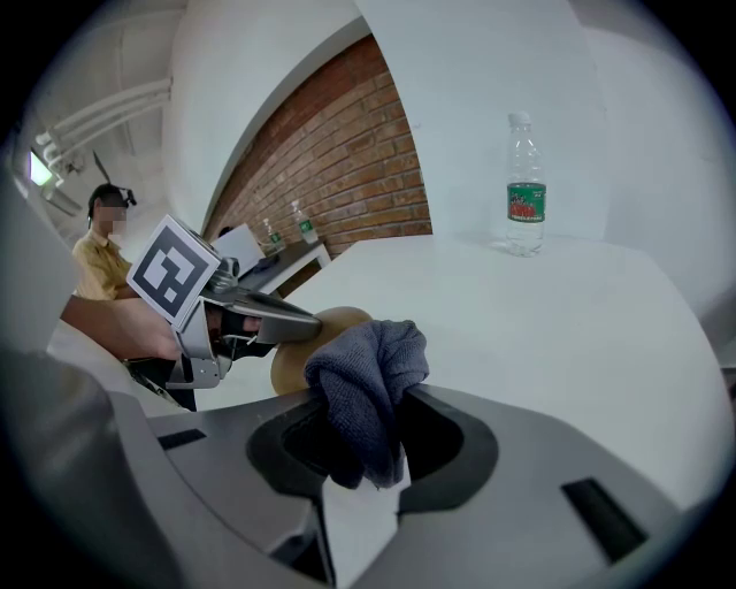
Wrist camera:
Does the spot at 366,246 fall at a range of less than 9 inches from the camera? no
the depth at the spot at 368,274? 14.1 inches
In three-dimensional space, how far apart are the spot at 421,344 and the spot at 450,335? 3.6 inches
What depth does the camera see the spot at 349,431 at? 2.9 inches
